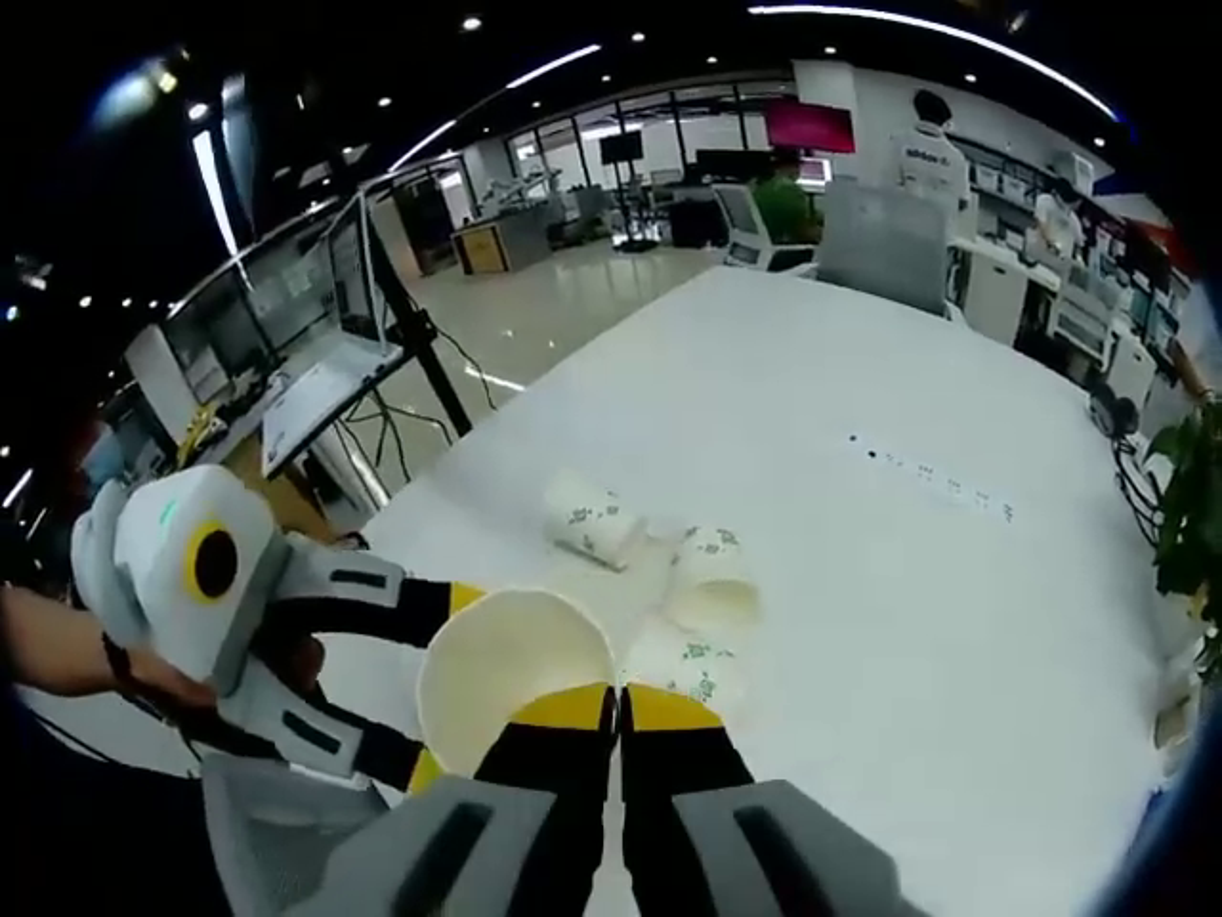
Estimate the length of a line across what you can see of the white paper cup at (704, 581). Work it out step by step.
Physical size: about 6.0 cm
Opposite edges: (671, 581), (753, 581)
Apparent size = 753 - 671 = 82 px
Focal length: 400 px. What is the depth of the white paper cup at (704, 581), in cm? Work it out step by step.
Distance from the camera = focal length * physical size / apparent size = 400 * 6.0 / 82 = 29.3 cm
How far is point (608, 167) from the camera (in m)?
4.064
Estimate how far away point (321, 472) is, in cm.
164.0
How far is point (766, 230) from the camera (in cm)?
156.3
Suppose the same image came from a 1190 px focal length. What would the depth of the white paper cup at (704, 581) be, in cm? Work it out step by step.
Distance from the camera = focal length * physical size / apparent size = 1190 * 6.0 / 82 = 87.1 cm
